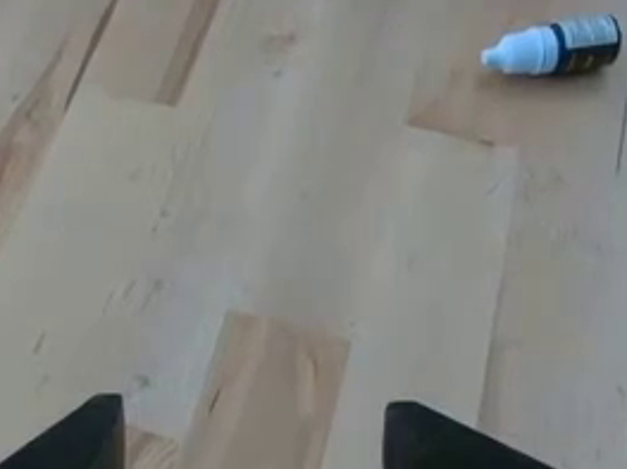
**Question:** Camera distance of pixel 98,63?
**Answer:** It's about 12.5 in away.

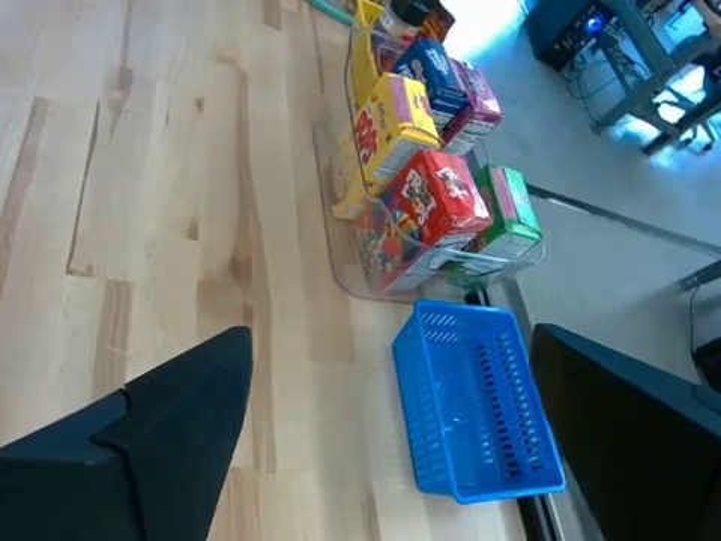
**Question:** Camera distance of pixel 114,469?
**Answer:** It's about 2.2 in away.

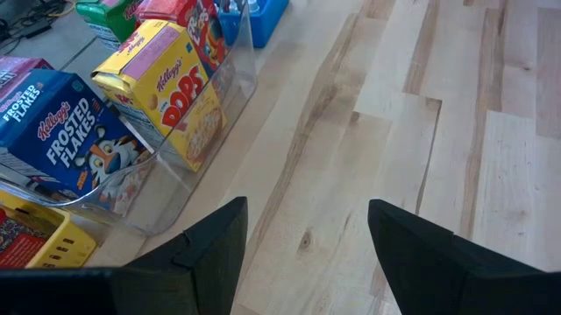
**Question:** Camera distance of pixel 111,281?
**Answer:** It's about 1.4 in away.

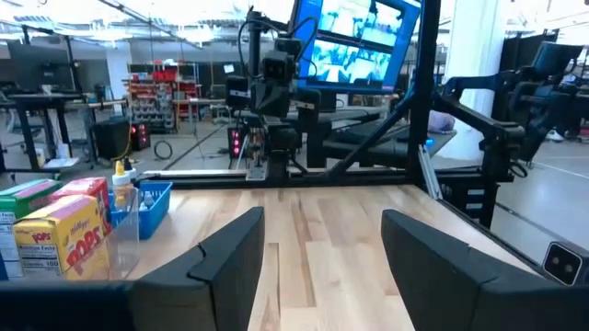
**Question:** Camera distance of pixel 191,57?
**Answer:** It's about 148.3 in away.

